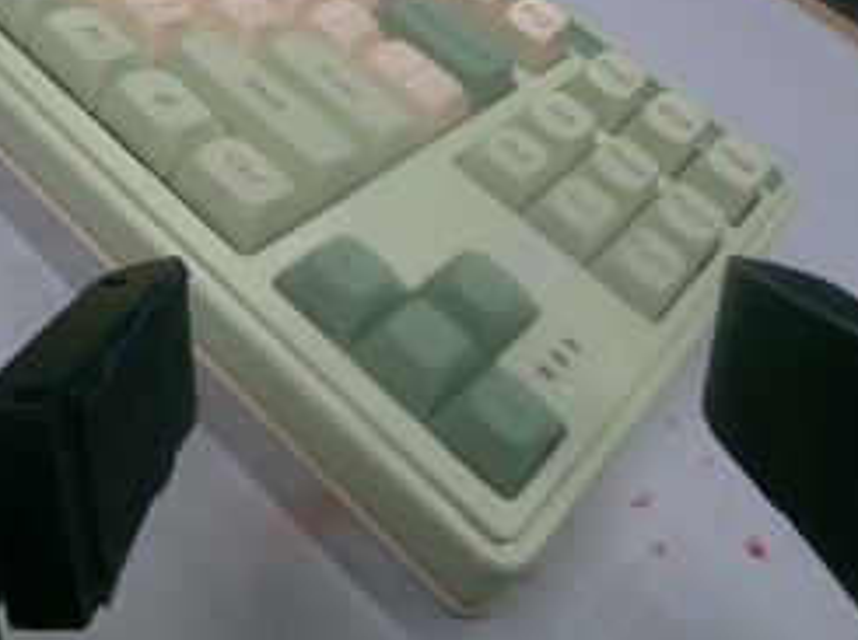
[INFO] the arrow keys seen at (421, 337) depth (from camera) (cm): 13
